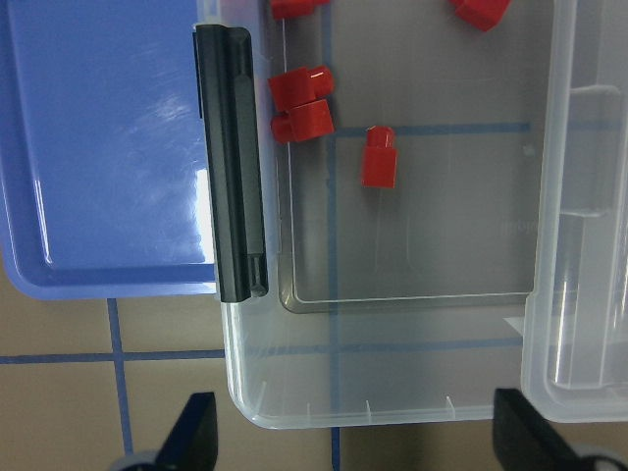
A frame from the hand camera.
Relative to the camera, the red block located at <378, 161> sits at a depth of 16.9 inches.
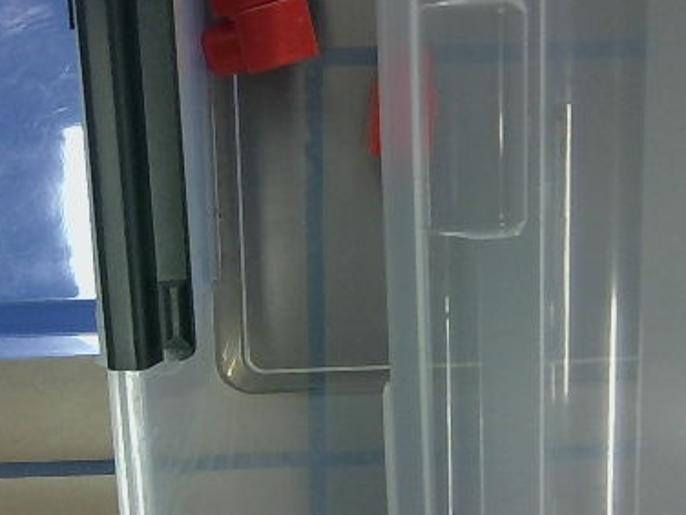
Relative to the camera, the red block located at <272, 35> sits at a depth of 16.6 inches.
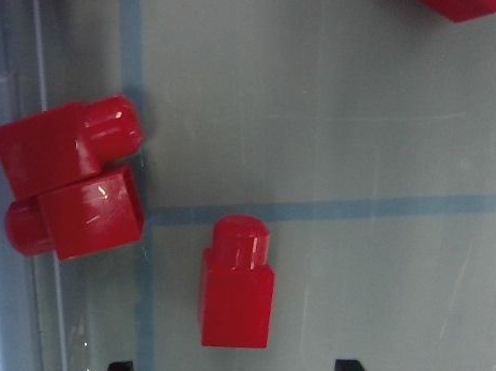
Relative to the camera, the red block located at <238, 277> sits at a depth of 8.7 inches.
